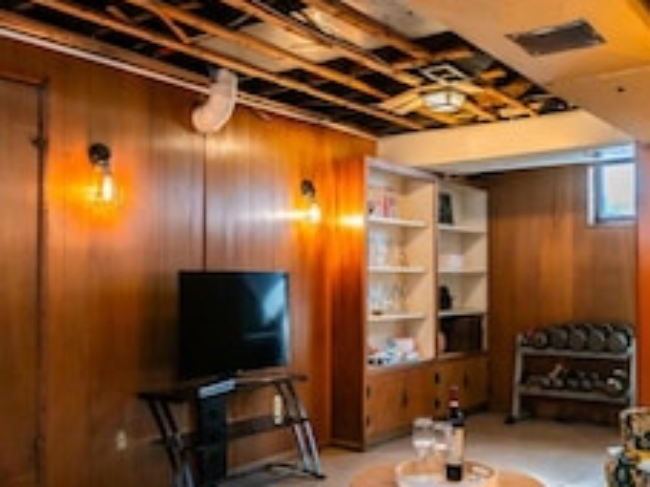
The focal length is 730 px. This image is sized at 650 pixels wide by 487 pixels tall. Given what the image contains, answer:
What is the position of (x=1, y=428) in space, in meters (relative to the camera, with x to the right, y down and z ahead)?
(-1.61, 0.93, 3.53)

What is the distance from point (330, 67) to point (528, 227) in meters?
3.61

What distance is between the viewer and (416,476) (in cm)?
284

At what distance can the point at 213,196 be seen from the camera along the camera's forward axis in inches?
187

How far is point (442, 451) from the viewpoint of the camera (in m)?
3.10

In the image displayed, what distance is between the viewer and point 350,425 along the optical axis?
18.2ft

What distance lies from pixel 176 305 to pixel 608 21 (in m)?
2.82

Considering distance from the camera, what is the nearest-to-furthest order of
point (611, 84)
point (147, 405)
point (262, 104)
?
point (611, 84)
point (147, 405)
point (262, 104)

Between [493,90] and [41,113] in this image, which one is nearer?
[41,113]

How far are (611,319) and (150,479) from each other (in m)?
4.57

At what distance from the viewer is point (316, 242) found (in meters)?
5.61

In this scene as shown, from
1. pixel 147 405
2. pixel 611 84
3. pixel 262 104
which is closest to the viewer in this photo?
pixel 611 84

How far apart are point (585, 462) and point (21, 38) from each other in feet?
15.0

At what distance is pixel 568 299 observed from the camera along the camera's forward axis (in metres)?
7.01

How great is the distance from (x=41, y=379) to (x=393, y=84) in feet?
9.28

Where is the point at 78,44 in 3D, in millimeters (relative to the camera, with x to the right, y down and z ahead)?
(-1269, -1002, 3848)

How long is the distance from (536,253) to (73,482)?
16.4 ft

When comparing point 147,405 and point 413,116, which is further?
point 413,116

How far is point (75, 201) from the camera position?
394 centimetres

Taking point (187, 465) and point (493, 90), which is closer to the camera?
point (187, 465)

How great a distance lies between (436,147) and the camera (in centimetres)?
609

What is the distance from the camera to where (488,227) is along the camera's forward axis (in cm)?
752

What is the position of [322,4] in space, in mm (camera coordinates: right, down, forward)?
(-15, -1012, 3250)
